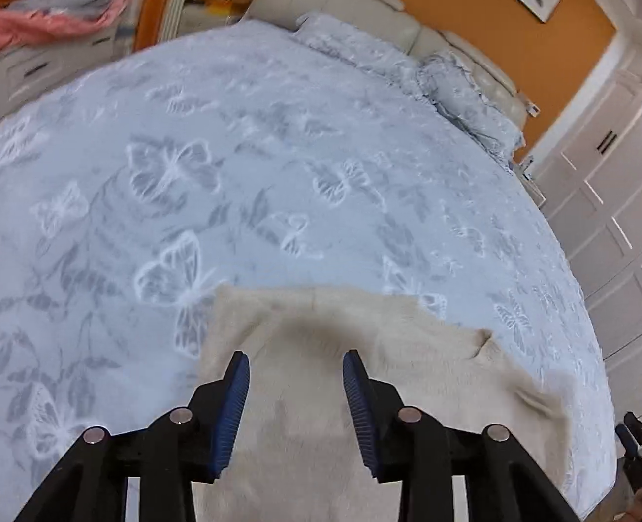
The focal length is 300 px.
Locate the butterfly-patterned bedspread with one point. (206,195)
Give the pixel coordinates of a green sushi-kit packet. No green sushi-kit packet in view.
Where in the image can you see a small cream fleece garment? (325,432)
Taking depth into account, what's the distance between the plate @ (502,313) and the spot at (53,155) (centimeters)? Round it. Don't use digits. Not in this picture.
Distance of the spot at (482,346) from the lens (centimeters)? Round it. Don't use digits. Thirty-seven centimetres.
What distance is the spot at (402,281) from the camera at (centimeters)? Round it. Don't use digits. Thirty-nine centimetres.
